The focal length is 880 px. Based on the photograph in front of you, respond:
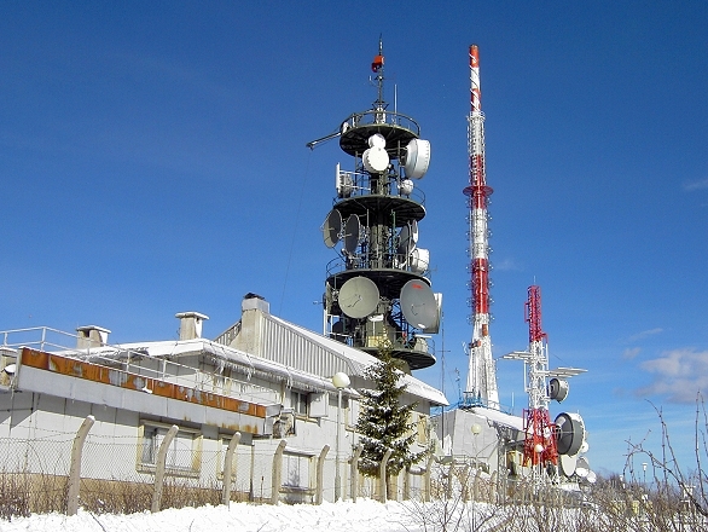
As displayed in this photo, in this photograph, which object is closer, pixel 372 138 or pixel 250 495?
pixel 250 495

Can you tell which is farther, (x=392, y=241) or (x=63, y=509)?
(x=392, y=241)

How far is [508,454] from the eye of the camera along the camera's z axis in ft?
197

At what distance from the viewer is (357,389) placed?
40064mm

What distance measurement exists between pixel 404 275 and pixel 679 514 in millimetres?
41695

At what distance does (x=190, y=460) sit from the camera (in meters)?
26.0

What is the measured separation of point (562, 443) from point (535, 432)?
2152mm

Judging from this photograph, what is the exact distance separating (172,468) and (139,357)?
5617 millimetres

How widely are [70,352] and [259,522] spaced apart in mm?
12532

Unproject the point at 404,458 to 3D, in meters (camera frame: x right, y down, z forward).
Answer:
(1.91, 7.35, 33.53)

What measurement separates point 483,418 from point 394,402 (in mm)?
24257

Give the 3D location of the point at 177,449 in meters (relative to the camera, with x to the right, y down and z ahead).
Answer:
(-5.13, 5.31, 25.47)

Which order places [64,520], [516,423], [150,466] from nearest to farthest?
[64,520], [150,466], [516,423]

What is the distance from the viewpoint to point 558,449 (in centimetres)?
6359

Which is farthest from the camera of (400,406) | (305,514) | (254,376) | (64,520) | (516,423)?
(516,423)

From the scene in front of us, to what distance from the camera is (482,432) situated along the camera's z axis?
5593 centimetres

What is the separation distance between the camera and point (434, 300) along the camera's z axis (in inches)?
1926

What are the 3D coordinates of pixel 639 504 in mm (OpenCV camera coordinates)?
(3300, 2756, 10150)

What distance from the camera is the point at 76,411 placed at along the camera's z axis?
22.3 meters

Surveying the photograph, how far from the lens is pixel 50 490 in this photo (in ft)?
60.8

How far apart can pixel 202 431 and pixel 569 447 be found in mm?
42416

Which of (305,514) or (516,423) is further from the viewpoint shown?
(516,423)

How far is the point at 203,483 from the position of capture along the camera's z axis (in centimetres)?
2581
